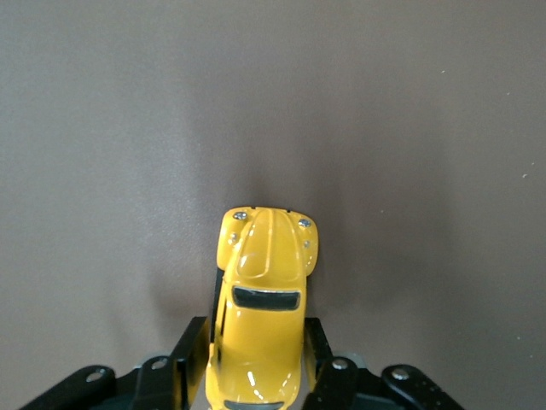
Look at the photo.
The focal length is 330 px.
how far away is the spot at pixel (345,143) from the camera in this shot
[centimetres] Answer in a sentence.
The distance from the camera to the spot at pixel (345,143) is 17.7 centimetres.
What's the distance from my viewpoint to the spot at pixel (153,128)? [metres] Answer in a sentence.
In this image, the depth of the spot at pixel (153,128) is roughly 0.171 metres.
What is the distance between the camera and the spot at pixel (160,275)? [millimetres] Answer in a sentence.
From where the picture was taken, the spot at pixel (160,275) is about 174 millimetres away.
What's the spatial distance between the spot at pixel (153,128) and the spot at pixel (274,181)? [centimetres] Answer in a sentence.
The direct distance between the spot at pixel (153,128) and the spot at pixel (274,181) works out to 6.9 centimetres.
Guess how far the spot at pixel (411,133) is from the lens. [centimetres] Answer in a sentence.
Seen from the camera, the spot at pixel (411,133) lies at a depth of 17.9 centimetres.
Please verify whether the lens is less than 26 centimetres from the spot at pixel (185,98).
yes
